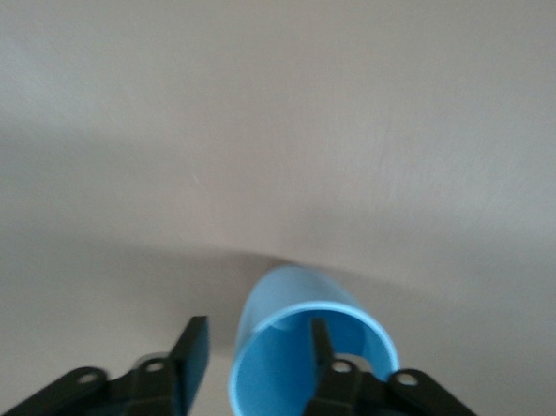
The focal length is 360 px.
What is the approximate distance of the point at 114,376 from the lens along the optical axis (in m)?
0.258

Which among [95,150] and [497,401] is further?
[497,401]

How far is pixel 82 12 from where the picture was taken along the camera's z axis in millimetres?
227

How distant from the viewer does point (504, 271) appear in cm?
27.0

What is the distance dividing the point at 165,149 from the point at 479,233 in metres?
0.231

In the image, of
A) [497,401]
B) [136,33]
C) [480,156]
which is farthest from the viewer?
[497,401]

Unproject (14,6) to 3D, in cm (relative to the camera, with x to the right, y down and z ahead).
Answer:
(-16.1, -12.4, 22.4)

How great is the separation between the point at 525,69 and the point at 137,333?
32.9cm

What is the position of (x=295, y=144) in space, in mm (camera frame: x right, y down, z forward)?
(12, -43, 247)

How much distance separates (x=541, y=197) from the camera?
26.4 cm

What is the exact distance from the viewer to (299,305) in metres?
0.152

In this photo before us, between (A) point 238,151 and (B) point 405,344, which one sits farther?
(B) point 405,344

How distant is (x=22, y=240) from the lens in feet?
0.793

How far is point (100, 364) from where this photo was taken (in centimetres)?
25.6

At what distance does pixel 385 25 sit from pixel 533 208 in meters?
0.170

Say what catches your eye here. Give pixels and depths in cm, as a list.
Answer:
- blue cup (295, 294): 17.2 cm

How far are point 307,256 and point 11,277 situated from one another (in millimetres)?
202

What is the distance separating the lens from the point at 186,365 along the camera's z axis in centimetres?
12.4
